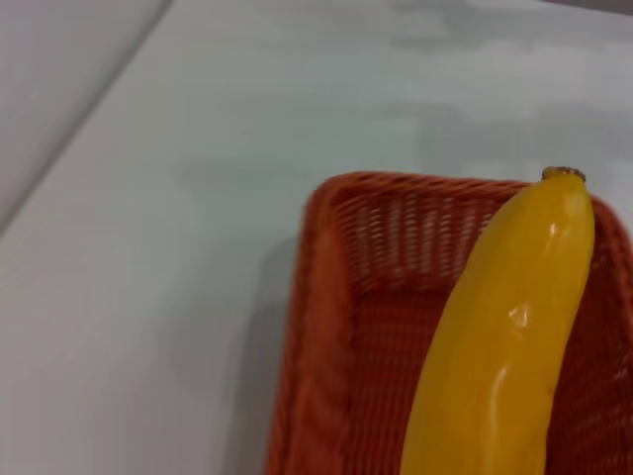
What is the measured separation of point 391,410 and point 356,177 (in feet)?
0.526

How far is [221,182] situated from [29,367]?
212 millimetres

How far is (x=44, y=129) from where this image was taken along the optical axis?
53.5cm

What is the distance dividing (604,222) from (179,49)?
453 mm

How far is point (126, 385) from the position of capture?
421 mm

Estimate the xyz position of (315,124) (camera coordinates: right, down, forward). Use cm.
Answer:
(0.5, -11.1, 57.6)

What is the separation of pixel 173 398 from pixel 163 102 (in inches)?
12.03

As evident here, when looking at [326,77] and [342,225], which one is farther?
[326,77]

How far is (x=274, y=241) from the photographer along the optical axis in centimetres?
49.9

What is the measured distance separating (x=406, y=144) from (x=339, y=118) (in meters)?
0.071

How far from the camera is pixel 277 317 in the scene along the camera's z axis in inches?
17.84

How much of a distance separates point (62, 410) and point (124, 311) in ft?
0.270

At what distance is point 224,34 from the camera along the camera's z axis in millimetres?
657

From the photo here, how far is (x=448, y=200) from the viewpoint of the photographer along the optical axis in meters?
0.413

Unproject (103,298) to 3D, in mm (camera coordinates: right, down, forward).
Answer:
(-160, 45, 469)

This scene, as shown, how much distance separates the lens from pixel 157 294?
1.544 feet

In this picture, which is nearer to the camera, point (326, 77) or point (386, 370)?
point (386, 370)

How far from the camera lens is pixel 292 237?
1.646 ft

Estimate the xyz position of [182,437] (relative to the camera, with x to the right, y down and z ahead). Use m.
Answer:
(-0.082, 0.127, 0.389)

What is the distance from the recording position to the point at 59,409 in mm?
413
